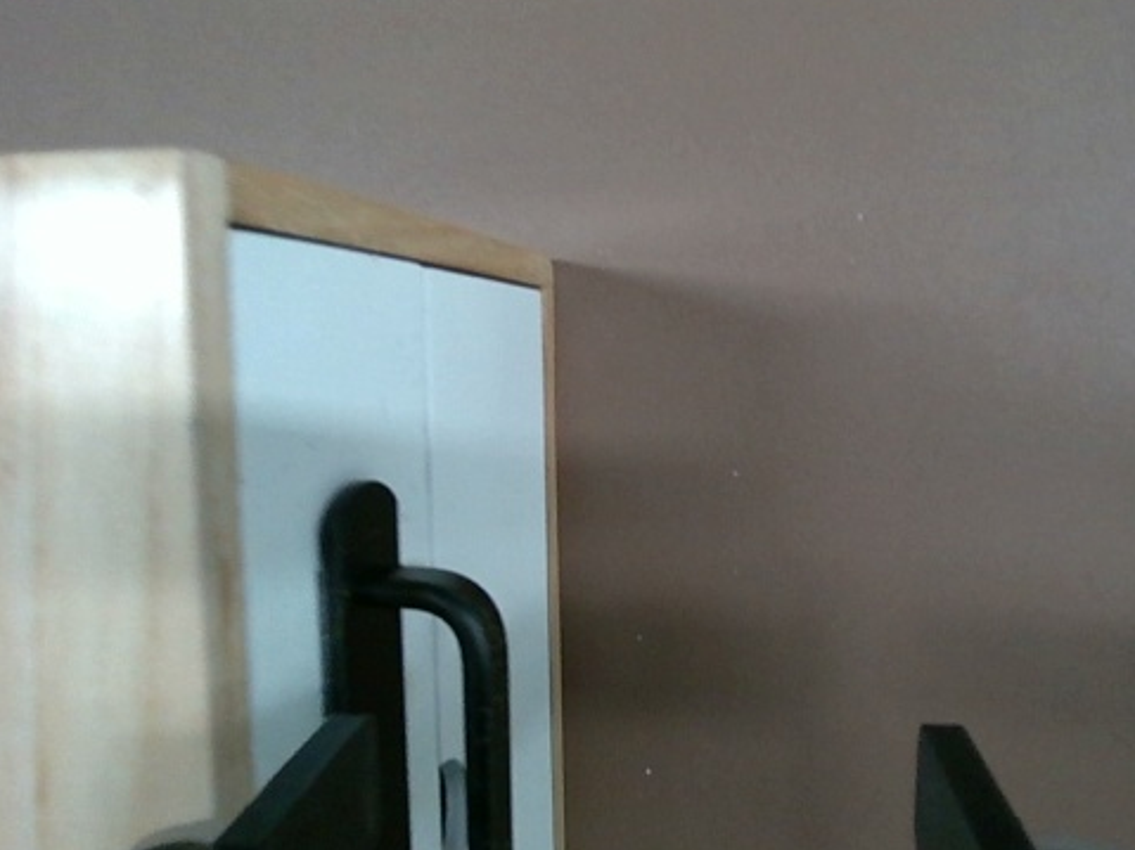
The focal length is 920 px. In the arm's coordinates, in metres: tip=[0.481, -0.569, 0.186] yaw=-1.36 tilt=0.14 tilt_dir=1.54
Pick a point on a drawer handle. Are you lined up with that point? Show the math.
Drawer handle: at (370, 590)
Spot straight below the gripper: (750, 561)
Error right in the image: about -0.069 m
Error up in the image: about 0.026 m (as if seen from straight overhead; perspective puts the point's pixel below the landing spot)
Image right, in the arm's axes = (cos(yaw), sin(yaw)) = (cos(-1.36), sin(-1.36)) = (0.209, -0.978)
Image up, in the arm's axes = (-sin(yaw), cos(yaw)) = (0.978, 0.209)
Move = error right * image right + error up * image up = -0.069 * (0.209, -0.978) + 0.026 * (0.978, 0.209) = (0.011, 0.073) m
New position = tip + move = (0.481, -0.569) + (0.011, 0.073) = (0.492, -0.496) m
Length of the move = sqrt(0.011^2 + 0.073^2) = 0.074 m
Lined up (within 0.02 m)? 0.074 >= 0.02, so no
